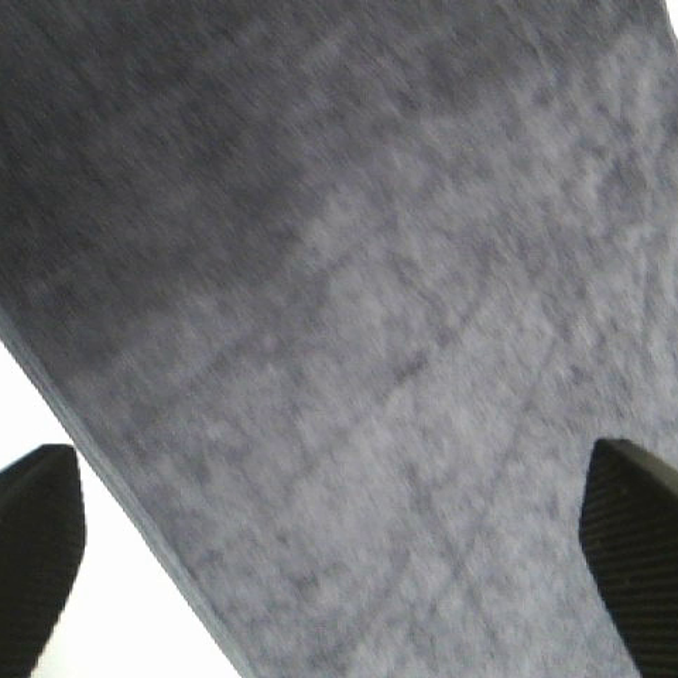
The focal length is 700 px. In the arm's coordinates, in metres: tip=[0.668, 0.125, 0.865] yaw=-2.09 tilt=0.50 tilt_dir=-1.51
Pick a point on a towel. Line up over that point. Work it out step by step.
Towel: pixel (366, 325)
Spot straight below the gripper: (167, 362)
Error right in the picture ~ 0.079 m
Error up in the picture ~ 0.009 m
Picture right, in the arm's axes = (cos(yaw), sin(yaw)) = (cos(-2.09), sin(-2.09)) = (-0.496, -0.868)
Picture up, in the arm's axes = (-sin(yaw), cos(yaw)) = (0.868, -0.496)
Move = error right * picture right + error up * picture up = 0.079 * (-0.496, -0.868) + 0.009 * (0.868, -0.496) = (-0.031, -0.073) m
Target = tip + move = (0.668, 0.125) + (-0.031, -0.073) = (0.637, 0.052) m
Length of the move = sqrt((-0.031)**2 + (-0.073)**2) = 0.079 m
Already lined up (within 0.02 m)? 0.079 >= 0.02, so no
